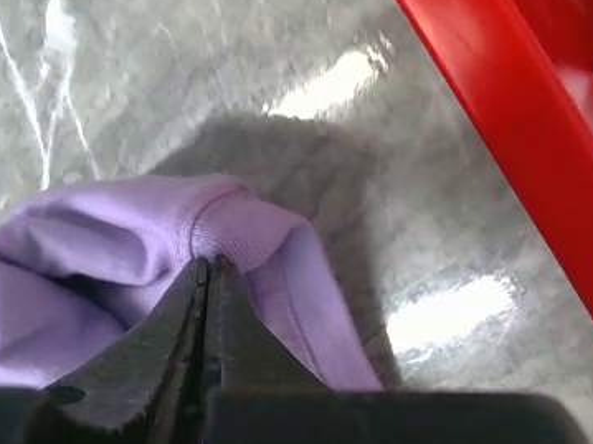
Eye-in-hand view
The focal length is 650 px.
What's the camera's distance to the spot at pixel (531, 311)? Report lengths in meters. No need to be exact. 0.19 meters.
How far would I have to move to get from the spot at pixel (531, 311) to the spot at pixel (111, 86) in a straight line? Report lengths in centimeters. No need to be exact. 15 centimeters.
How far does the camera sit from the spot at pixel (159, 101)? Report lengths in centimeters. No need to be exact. 21 centimeters.
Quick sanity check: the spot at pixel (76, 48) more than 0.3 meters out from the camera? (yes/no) No.
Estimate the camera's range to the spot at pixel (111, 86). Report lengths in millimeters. 214 millimeters.
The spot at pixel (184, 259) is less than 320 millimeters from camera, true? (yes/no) Yes.
